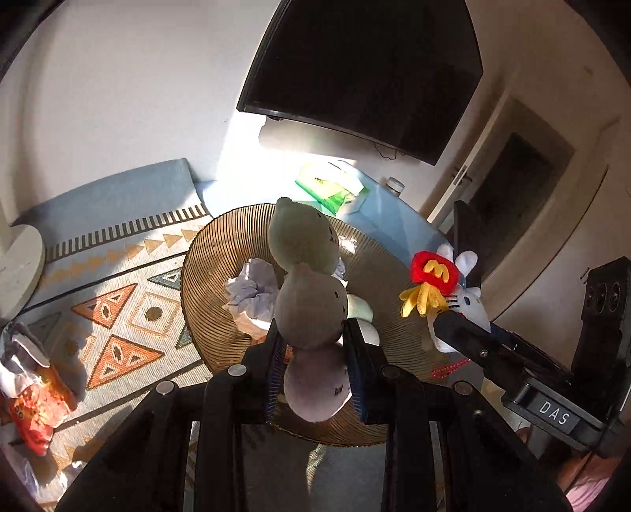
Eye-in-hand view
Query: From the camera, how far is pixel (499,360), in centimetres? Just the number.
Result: 8.9
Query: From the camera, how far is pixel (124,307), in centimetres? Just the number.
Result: 18.2
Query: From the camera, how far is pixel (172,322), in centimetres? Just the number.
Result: 19.9
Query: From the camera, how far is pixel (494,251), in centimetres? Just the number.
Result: 221.3
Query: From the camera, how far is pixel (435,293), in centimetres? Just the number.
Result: 14.1
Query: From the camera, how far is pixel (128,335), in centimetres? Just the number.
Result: 16.7
